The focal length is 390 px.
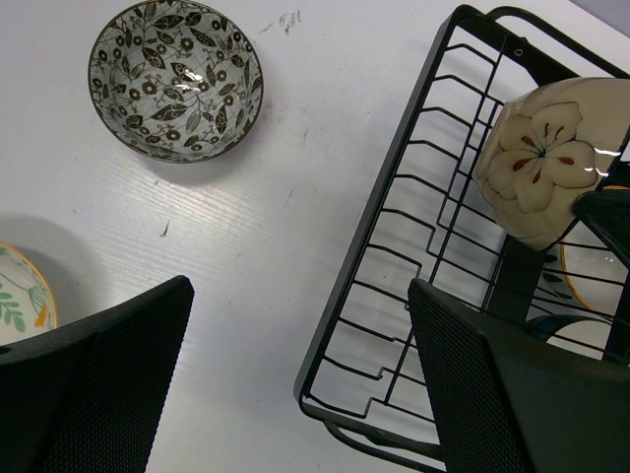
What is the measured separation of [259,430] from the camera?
32.7cm

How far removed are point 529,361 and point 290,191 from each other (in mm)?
283

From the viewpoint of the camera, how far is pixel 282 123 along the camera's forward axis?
1.118 ft

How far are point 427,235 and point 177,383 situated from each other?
0.258 meters

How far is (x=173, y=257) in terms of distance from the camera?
317 millimetres

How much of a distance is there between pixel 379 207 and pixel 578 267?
20.2 centimetres

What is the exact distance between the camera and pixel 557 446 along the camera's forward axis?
61mm

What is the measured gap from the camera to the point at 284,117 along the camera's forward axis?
0.342m

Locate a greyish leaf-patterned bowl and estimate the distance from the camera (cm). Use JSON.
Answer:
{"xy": [175, 79], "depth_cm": 31.1}

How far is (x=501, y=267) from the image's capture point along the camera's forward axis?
36.1cm

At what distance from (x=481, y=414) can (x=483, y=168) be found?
194 mm

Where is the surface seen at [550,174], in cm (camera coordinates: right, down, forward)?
(13.0, -3.5, 20.9)

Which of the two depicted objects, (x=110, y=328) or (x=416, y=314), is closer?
(x=110, y=328)

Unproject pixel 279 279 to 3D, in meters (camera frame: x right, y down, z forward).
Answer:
(-0.030, 0.035, 0.336)

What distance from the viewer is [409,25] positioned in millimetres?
371

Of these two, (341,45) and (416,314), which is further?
(341,45)

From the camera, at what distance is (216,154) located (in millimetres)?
272

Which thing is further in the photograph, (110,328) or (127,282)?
(127,282)
